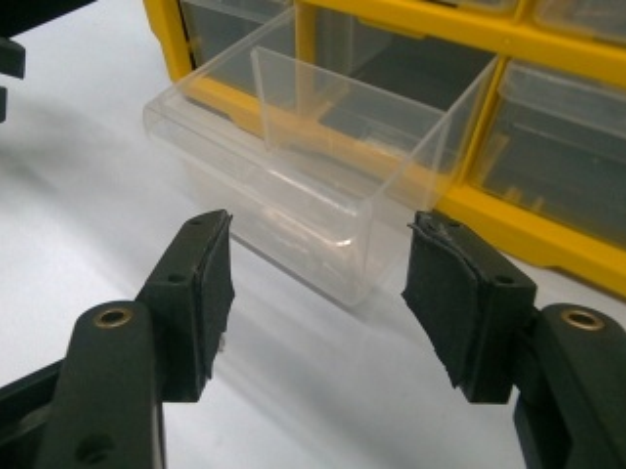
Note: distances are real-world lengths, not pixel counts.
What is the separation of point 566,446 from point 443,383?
0.501 ft

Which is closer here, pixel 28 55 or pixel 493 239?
pixel 493 239

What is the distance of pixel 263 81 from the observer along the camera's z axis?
9.47 inches

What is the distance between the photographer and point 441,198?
252mm

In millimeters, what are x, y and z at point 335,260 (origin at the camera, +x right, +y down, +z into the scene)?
(10, 12, 190)

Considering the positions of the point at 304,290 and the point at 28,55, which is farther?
the point at 28,55

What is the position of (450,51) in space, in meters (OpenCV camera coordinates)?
(0.071, -0.095, 0.224)

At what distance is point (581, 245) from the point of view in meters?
0.231

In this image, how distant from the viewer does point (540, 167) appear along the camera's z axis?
22.6cm

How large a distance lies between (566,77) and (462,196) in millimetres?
85

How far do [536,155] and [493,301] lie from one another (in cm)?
17.6

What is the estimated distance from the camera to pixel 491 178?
0.247 m

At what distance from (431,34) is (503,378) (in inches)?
7.13

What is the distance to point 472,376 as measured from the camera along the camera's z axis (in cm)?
8.1

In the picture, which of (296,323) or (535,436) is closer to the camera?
(535,436)

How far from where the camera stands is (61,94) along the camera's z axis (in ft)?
1.244

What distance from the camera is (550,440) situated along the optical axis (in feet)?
0.220

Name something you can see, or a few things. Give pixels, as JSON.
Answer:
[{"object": "drawer", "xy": [304, 147]}]
